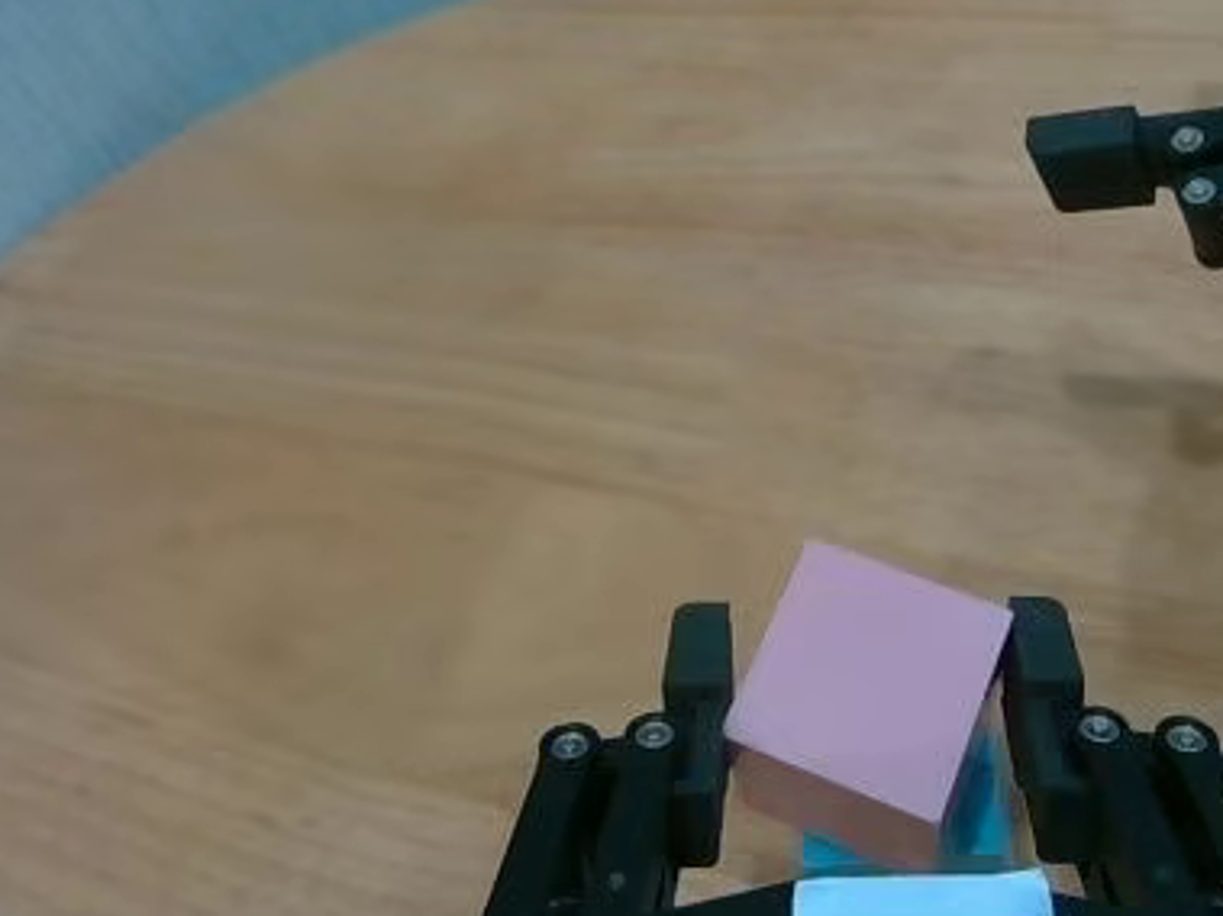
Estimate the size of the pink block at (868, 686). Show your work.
Real span: about 3.6 cm
Opposite edges: (818, 829), (909, 574)
Apparent span = sqrt((909 - 818)^2 + (829 - 574)^2) = 271 px
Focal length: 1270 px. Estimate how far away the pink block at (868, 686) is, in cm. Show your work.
Depth = focal length * real span / apparent span = 1270 * 3.6 / 271 = 16.9 cm
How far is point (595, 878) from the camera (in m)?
0.12
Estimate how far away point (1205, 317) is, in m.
0.30
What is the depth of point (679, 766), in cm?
14.9
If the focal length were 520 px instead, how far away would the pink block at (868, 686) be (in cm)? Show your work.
Depth = focal length * real span / apparent span = 520 * 3.6 / 271 = 6.9 cm
